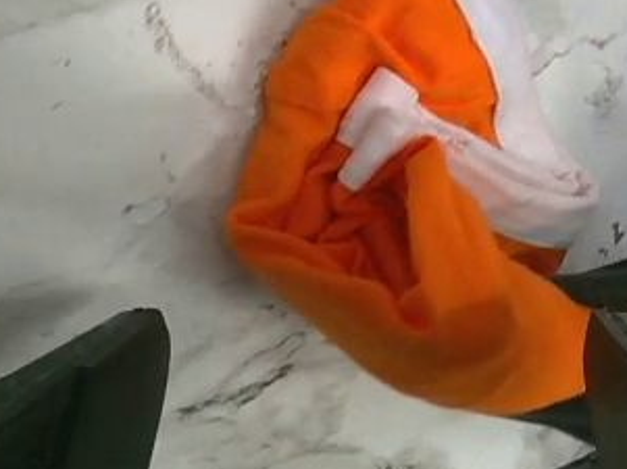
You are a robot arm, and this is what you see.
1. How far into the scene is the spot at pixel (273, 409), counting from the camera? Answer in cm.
20.6 centimetres
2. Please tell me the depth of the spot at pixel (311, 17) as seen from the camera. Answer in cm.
16.6 centimetres
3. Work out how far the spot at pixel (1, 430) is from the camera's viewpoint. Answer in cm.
9.4 centimetres
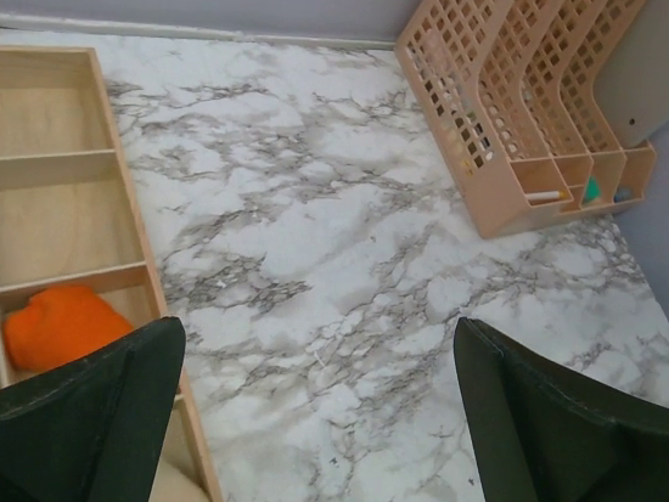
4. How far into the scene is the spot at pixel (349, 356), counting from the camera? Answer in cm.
47.8 centimetres
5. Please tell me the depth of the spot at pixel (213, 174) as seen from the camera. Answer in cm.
50.5 centimetres
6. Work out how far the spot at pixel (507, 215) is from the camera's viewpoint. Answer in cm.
57.9 centimetres
